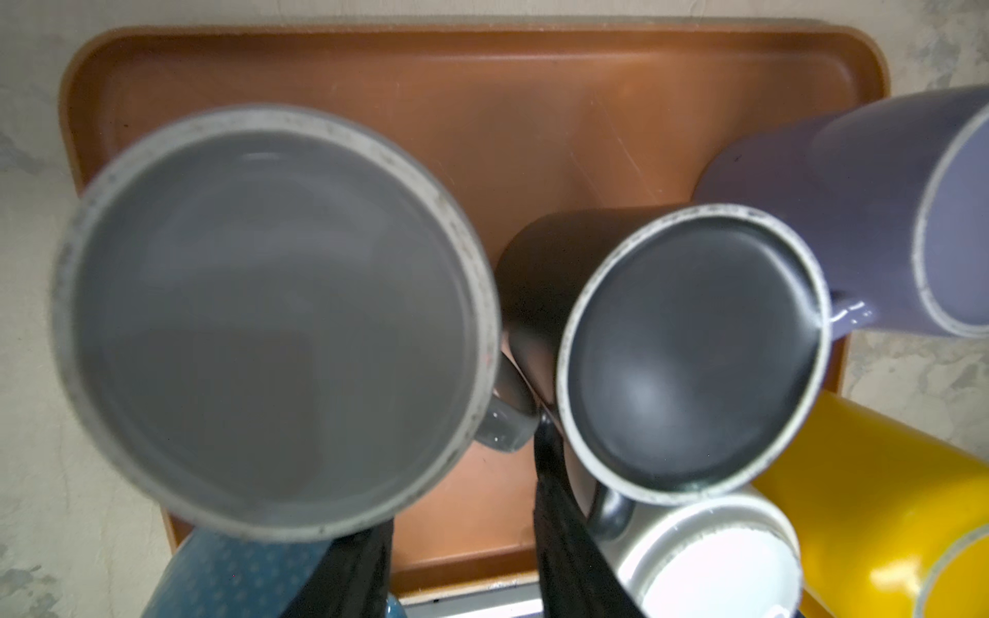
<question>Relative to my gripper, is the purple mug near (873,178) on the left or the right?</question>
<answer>right</answer>
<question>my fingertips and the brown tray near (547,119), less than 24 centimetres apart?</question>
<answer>yes</answer>
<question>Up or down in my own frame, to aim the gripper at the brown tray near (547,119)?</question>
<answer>up</answer>
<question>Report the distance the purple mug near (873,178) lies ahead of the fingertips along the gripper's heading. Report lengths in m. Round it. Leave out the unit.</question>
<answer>0.06</answer>
